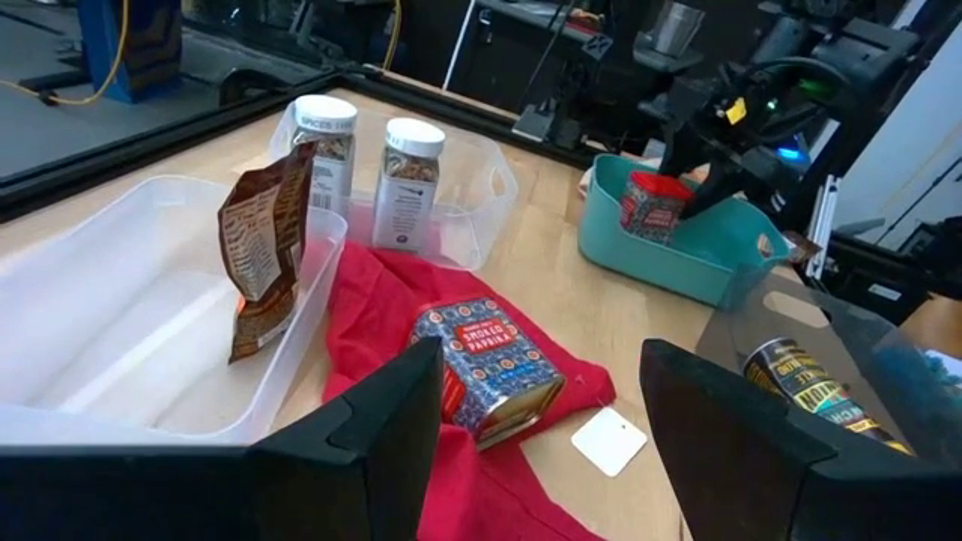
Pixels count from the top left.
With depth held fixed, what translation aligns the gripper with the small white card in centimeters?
7.0 right / 15.7 down

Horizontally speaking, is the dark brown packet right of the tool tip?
No

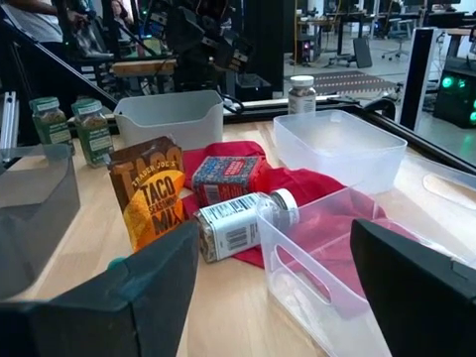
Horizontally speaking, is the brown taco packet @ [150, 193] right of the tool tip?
No

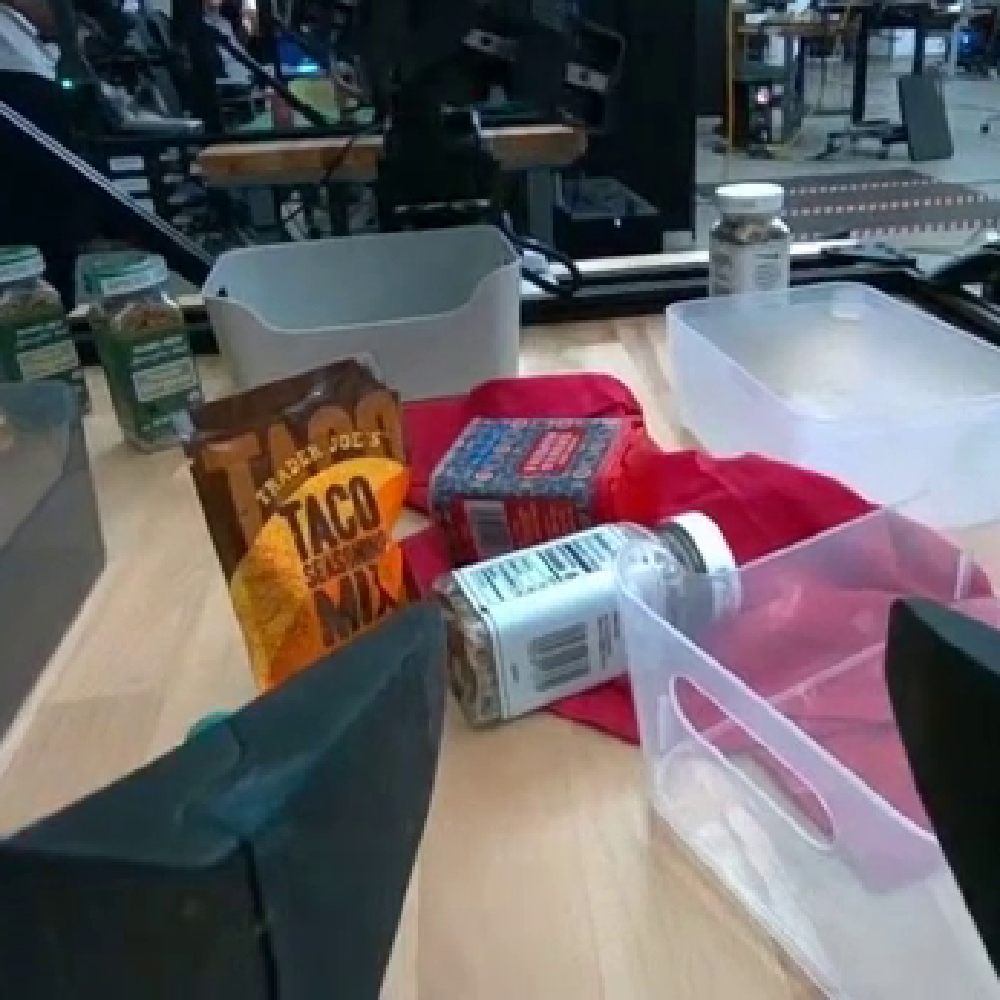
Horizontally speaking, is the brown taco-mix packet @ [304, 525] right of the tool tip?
No

